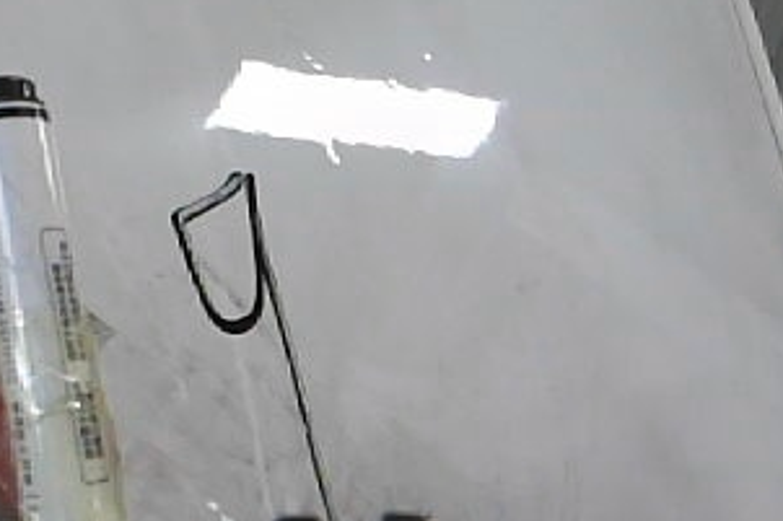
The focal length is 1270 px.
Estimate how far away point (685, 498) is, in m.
0.46
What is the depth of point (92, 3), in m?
0.29
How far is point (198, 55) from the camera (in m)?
0.31
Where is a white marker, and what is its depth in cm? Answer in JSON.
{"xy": [47, 346], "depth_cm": 21.7}
